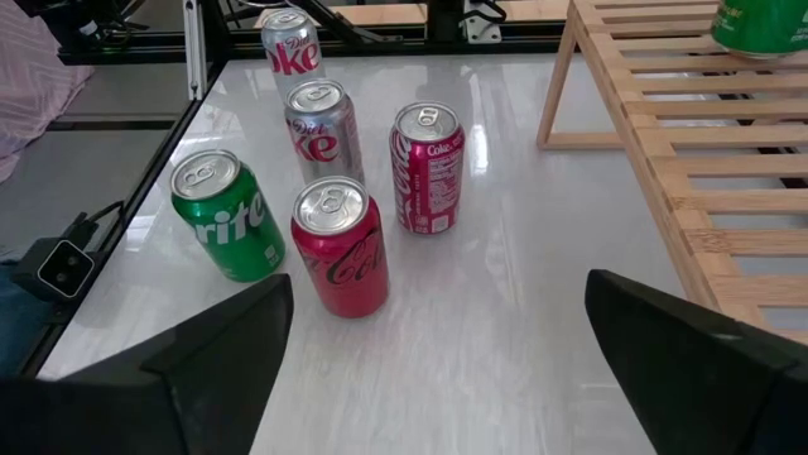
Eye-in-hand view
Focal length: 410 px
With sorted(objs, key=lambda o: o.x), would the green can @ (217, 197) appear after or before a detection at the image's centre column? Format: JSON
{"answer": "before"}
Would nudging the camera rightward bring the green can @ (217, 197) closer to the middle of the view? Format: JSON
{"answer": "no"}
